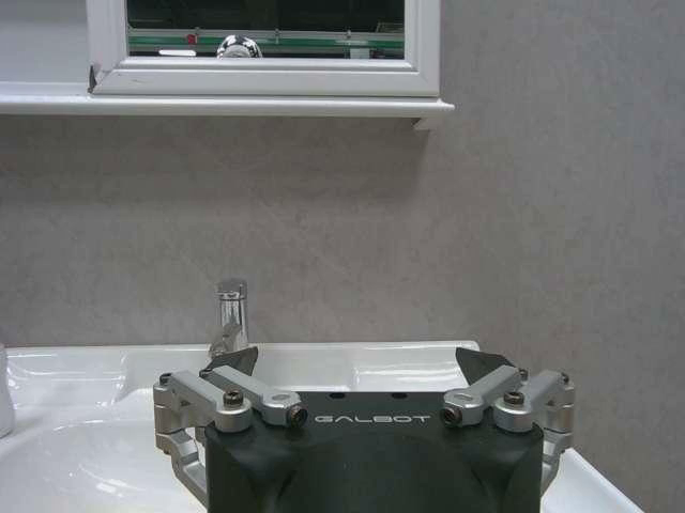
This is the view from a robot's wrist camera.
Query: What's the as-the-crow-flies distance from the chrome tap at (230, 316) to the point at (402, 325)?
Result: about 0.298 m
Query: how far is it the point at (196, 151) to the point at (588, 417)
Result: about 0.868 m
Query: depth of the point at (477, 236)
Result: about 0.727 m
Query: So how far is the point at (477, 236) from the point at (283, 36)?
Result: about 0.452 m
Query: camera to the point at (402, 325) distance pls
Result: about 0.735 m
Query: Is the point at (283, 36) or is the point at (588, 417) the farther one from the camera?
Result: the point at (588, 417)
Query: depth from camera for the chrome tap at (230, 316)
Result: about 0.626 m
